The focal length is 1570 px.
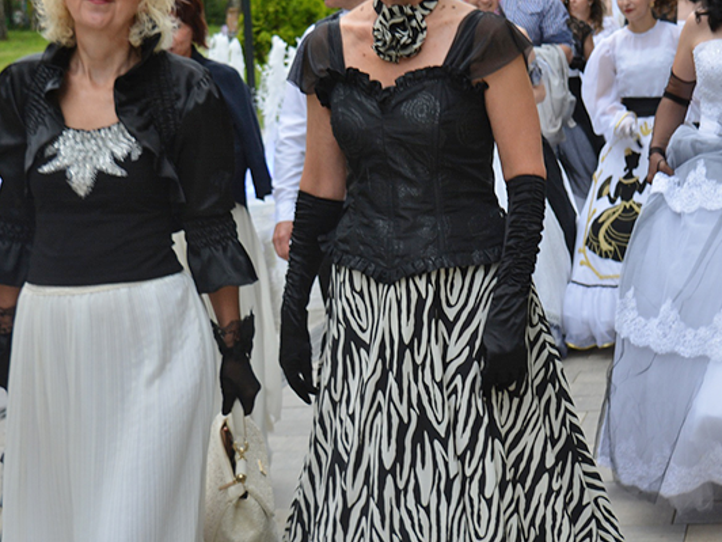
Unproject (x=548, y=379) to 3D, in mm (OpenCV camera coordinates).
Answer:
(439, 254, 3680)

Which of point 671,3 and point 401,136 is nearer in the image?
point 401,136

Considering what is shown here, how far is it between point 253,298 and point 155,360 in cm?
229

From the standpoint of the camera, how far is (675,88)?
6407 millimetres

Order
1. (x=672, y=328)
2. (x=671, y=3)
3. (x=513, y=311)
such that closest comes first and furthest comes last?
(x=513, y=311)
(x=672, y=328)
(x=671, y=3)

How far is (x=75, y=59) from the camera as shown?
4141 millimetres

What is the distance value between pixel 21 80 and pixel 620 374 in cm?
273

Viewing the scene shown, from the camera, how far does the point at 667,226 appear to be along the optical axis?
6.03 m

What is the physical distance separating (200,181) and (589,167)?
6.66 meters

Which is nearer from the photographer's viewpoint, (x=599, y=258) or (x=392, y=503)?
(x=392, y=503)

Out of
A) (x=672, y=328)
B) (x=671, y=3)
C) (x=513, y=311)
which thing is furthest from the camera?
(x=671, y=3)

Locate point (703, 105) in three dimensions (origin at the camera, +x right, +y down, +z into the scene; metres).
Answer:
(1.37, -0.66, 6.25)

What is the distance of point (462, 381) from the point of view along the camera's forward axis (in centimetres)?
358

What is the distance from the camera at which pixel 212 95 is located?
4.12 metres

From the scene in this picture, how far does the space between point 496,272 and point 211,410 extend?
3.20ft

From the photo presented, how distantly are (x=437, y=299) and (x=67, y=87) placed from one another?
1200 mm

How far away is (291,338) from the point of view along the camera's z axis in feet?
12.6

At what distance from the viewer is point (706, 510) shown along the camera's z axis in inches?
234

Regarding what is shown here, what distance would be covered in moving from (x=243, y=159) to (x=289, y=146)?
1.25 feet

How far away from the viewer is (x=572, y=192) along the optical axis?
33.4 feet

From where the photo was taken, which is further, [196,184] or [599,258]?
[599,258]

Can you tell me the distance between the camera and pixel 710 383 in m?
5.58

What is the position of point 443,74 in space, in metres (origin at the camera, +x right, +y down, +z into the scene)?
(0.19, -0.45, 3.58)
